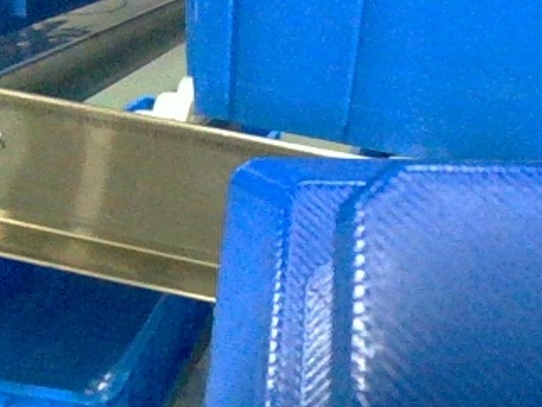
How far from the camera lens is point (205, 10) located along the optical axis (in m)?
0.353

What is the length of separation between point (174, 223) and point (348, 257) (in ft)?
0.995

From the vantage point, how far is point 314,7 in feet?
1.110

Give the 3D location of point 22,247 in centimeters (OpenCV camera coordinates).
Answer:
(-13.2, 2.4, 38.4)

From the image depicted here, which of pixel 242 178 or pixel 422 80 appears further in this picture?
pixel 422 80

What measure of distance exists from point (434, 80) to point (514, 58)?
0.040m

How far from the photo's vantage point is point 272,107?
0.366 metres

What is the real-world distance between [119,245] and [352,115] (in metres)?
0.141

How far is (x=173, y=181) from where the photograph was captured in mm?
350

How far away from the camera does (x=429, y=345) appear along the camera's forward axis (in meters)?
0.060

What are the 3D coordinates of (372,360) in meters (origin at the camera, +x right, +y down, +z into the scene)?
(0.009, 0.014, 0.061)

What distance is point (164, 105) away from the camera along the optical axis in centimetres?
41.8

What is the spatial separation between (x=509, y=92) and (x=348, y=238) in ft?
0.955

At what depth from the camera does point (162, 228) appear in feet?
1.194

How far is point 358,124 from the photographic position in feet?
1.176

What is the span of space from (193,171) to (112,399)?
452mm

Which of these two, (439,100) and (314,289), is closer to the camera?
(314,289)

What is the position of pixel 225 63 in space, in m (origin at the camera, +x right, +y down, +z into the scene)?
(-0.022, -0.071, 0.361)

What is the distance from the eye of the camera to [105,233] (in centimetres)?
37.1

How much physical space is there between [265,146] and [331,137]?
53mm

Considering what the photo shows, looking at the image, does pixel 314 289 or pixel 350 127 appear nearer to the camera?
pixel 314 289
